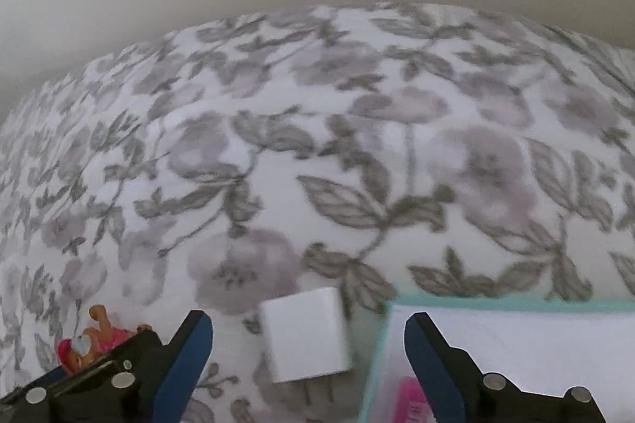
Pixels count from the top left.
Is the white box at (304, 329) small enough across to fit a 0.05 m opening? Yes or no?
yes

